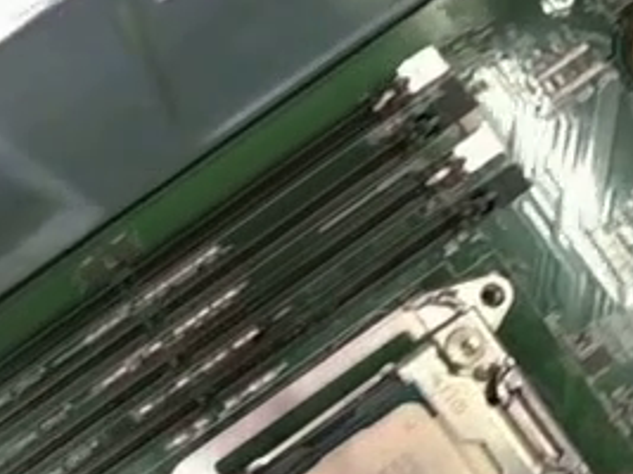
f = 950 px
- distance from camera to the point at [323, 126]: 21.4 centimeters.
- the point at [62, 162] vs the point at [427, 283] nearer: The point at [62, 162].
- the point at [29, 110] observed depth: 11.7 centimeters.
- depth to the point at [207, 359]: 20.9 centimeters.
